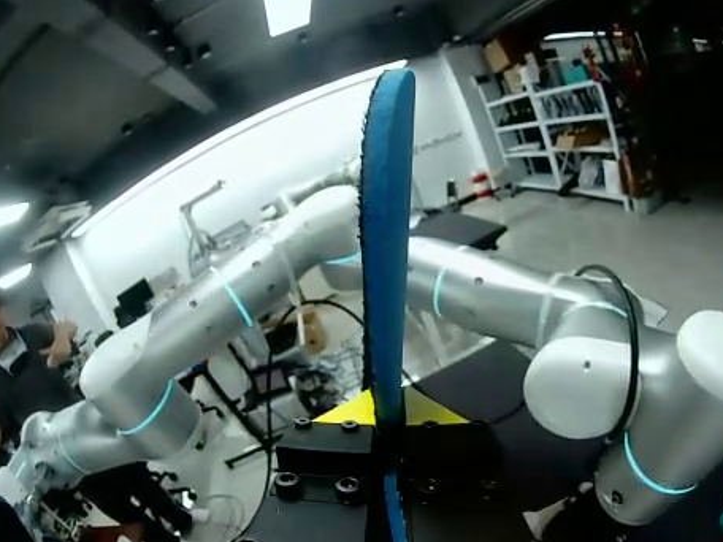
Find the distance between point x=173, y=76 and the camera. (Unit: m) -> 2.562 meters
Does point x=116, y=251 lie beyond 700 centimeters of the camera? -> no
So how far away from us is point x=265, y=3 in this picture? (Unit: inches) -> 56.1 inches
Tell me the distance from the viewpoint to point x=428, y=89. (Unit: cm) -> 456.6 centimeters
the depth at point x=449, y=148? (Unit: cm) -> 478.7 centimeters
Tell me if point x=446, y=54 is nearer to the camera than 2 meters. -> no
